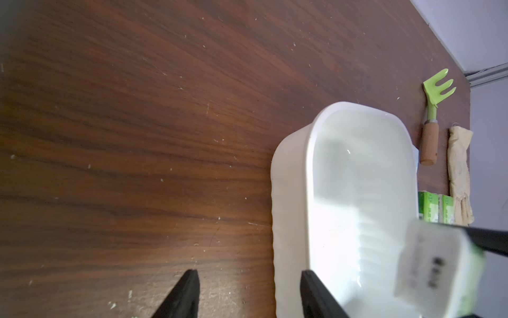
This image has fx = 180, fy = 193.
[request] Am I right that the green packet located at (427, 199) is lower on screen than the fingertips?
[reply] No.
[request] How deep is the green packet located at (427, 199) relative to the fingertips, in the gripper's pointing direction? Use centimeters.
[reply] About 19.2 cm.
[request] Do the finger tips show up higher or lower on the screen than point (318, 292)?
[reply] Higher.
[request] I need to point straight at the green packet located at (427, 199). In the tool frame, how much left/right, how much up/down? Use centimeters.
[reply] Right: 30.2 cm, down: 9.4 cm.
